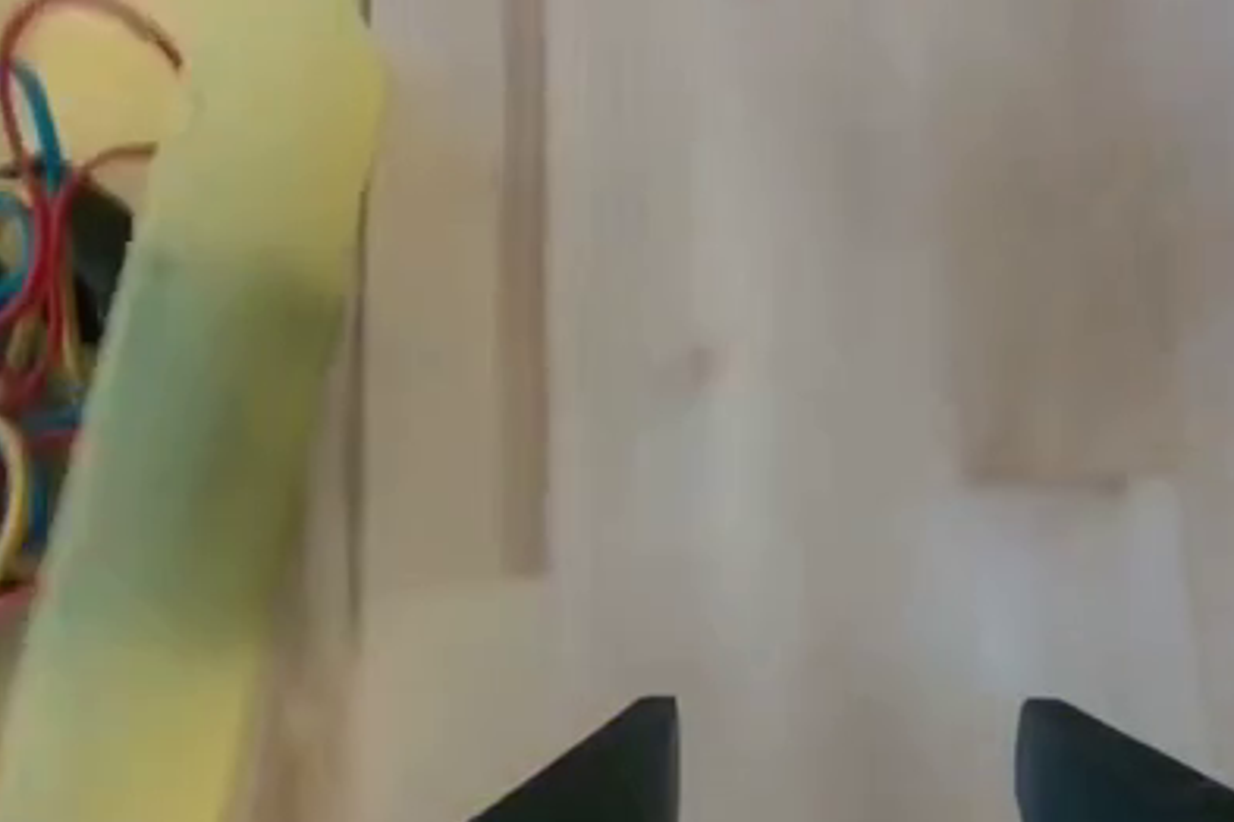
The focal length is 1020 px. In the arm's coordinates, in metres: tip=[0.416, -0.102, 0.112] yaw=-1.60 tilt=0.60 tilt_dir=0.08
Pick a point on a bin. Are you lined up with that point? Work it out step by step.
Bin: at (183, 462)
Going straight down, the gripper lands at: (849, 777)
Error right in the picture ≈ -0.120 m
Error up in the picture ≈ 0.055 m
Picture right, in the arm's axes = (cos(yaw), sin(yaw)) = (cos(-1.60), sin(-1.60)) = (-0.029, -1.000)
Picture up, in the arm's axes = (-sin(yaw), cos(yaw)) = (1.000, -0.029)
Move = error right * picture right + error up * picture up = -0.120 * (-0.029, -1.000) + 0.055 * (1.000, -0.029) = (0.058, 0.118) m
Target = tip + move = (0.416, -0.102) + (0.058, 0.118) = (0.474, 0.016) m
Distance to move = sqrt(0.058^2 + 0.118^2) = 0.131 m
Lined up (within 0.02 m)? 0.131 >= 0.02, so no
